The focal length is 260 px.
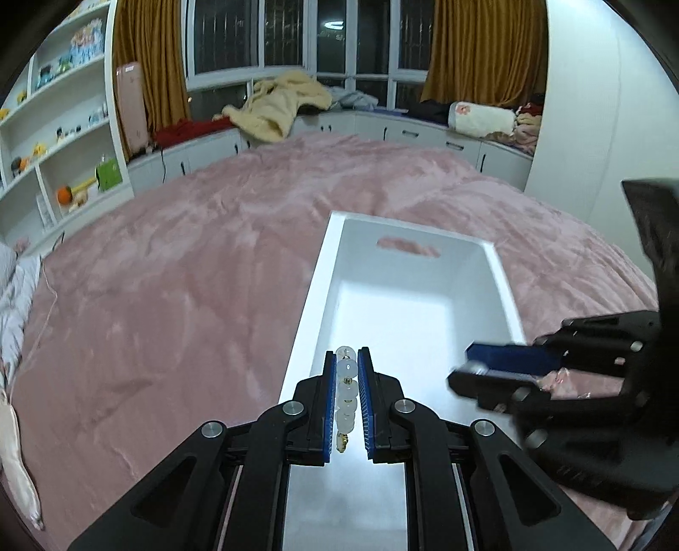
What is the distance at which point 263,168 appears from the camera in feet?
2.379

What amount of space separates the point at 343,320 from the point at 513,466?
0.257 meters

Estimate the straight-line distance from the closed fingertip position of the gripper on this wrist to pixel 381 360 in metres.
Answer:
0.150

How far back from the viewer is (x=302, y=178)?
2.091ft

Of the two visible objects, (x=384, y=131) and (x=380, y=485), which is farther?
(x=384, y=131)

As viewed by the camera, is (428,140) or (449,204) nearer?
(449,204)

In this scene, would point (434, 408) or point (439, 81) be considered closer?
point (434, 408)

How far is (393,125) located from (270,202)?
166.2cm

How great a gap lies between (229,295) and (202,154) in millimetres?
1316

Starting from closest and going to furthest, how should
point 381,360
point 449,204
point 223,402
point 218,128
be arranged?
point 223,402, point 381,360, point 449,204, point 218,128

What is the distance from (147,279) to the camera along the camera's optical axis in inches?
12.13

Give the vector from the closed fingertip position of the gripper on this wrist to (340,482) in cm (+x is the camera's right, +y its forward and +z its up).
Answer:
(-0.1, 5.6, -13.3)

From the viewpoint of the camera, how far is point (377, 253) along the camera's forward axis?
0.296 metres

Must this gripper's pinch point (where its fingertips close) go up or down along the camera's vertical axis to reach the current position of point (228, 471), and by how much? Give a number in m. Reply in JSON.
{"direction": "down", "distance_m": 0.019}

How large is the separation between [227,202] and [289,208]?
0.226m

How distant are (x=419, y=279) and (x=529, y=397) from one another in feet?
0.780

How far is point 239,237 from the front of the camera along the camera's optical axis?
380 mm

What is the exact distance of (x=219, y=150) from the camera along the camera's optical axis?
1.215 metres

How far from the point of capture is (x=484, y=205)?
53.1 cm

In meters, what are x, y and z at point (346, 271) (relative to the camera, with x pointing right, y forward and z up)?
(0.005, 0.319, 0.026)

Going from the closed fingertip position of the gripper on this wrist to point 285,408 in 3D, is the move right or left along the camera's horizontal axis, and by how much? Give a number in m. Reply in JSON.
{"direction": "left", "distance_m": 0.018}

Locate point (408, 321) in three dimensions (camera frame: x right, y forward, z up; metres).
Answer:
(0.080, 0.306, -0.036)

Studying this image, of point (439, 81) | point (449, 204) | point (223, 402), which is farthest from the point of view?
point (439, 81)

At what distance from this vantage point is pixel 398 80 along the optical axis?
6.114 ft

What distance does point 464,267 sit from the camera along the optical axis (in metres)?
0.286

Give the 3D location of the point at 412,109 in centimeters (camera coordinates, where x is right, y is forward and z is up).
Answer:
(52.9, 157.3, 139.7)

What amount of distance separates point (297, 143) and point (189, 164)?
2.297ft
